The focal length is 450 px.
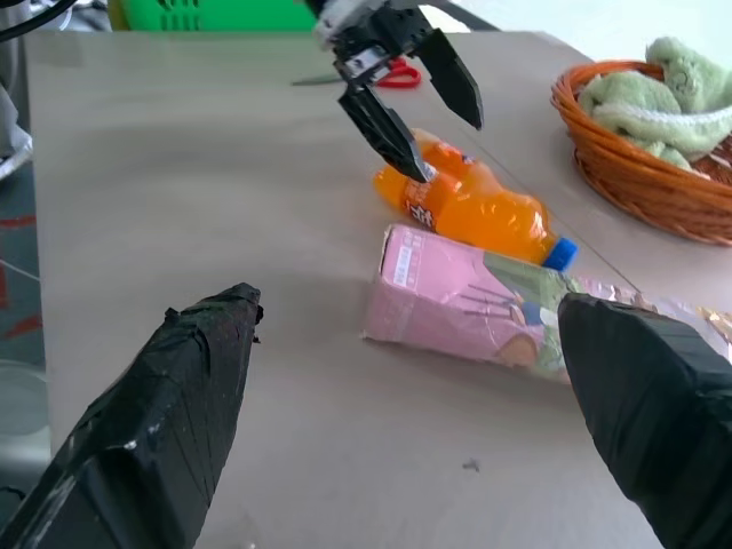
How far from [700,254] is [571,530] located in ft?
1.00

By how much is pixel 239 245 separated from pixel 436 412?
0.17 m

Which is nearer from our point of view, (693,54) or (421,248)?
(421,248)

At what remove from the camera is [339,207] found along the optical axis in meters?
0.36

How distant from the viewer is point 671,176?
36.2 centimetres

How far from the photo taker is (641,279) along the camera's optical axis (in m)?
0.36

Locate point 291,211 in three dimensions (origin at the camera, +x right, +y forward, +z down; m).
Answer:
(-0.052, 0.344, -0.049)

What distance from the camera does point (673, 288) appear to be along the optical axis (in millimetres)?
355

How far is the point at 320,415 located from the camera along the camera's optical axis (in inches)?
9.19

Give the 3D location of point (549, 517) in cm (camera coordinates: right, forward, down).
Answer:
(9.2, 21.7, 11.8)

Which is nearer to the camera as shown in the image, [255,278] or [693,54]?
[255,278]

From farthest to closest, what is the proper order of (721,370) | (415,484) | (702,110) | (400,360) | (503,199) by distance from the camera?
(702,110) > (503,199) > (400,360) > (415,484) > (721,370)

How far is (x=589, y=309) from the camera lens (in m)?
0.09

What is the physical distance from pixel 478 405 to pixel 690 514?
19.6cm

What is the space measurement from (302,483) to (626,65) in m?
0.53

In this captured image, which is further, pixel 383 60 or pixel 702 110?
pixel 702 110

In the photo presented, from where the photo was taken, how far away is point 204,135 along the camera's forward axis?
1.308ft

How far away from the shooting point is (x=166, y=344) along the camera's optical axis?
0.07m

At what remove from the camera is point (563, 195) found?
428mm

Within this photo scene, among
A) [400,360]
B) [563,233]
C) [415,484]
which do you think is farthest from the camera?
[563,233]

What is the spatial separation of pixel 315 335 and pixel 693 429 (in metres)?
0.22

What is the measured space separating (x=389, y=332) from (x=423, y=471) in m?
0.07

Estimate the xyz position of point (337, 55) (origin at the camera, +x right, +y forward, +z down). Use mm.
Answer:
(-14, 302, -147)
